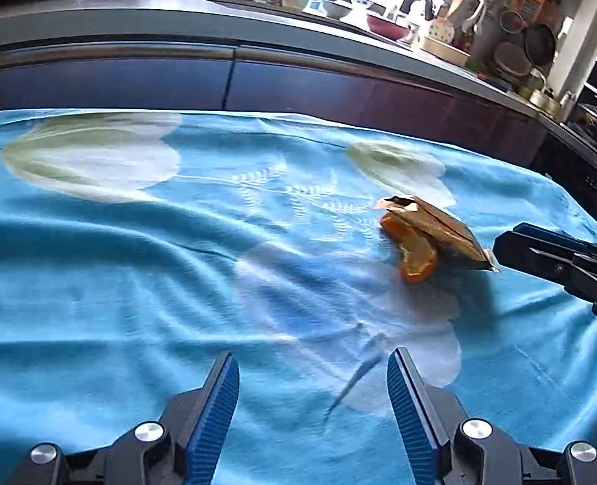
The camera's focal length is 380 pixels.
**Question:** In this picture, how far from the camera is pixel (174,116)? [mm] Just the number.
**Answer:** 320

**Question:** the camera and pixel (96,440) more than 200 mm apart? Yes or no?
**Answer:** No.

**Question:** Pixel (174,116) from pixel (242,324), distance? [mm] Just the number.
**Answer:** 226

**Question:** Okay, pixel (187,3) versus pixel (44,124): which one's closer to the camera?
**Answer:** pixel (44,124)

